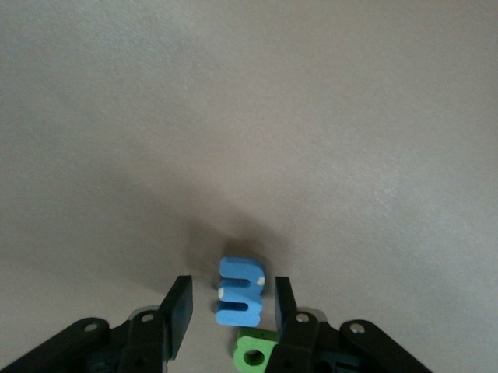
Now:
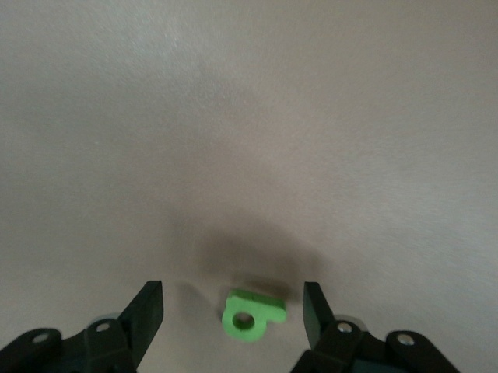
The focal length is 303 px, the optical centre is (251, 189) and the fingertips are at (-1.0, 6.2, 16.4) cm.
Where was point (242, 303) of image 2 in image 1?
[253, 342]
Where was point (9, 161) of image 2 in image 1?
out of view
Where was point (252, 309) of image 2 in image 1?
[263, 347]
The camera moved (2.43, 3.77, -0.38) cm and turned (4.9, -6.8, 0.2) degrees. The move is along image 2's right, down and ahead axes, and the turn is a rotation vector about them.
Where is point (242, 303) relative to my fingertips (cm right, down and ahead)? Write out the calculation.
In image 1: (253, 342)
Lens distortion: small
With the camera's turn undone = (253, 342) rotated by (-4.9, 6.8, -0.2) degrees = (291, 377)
Parallax in y = 377 - 303 = 74 px
Pixels from centre = 377 - 189 = 188 px
Depth = (focal length * move down - pixels from centre * move ahead) / parallax = (303 * 3.77 - 188 * (-0.38)) / 74 = (1142.31 - (-71.44)) / 74 = 1213.75 / 74 = 16.4 cm
Right of the camera = (x - centre x) * depth / focal length = (242 - 251) * 16.4 / 303 = -0.5 cm
Down from the camera = (y - centre y) * depth / focal length = (303 - 189) * 16.4 / 303 = 6.2 cm
From the fingertips = (right, down, depth) - fingertips = (-0.5, 6.2, 16.4) - (-1.0, 6.2, 16.4) = (0.5, 0.0, 0.0) cm
Between the fingers? yes
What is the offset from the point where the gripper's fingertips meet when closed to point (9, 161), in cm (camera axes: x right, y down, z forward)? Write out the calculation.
In image 1: out of view, so can't triangulate
Estimated depth ≈ 16.6 cm
Right of the camera ≈ -13.4 cm
Down from the camera ≈ -1.6 cm
From the fingertips = (right, down, depth) - fingertips = (-13.4, -1.6, 16.6) - (-1.0, 6.2, 16.4) = (-12.4, -7.8, 0.2) cm
Between the fingers? no
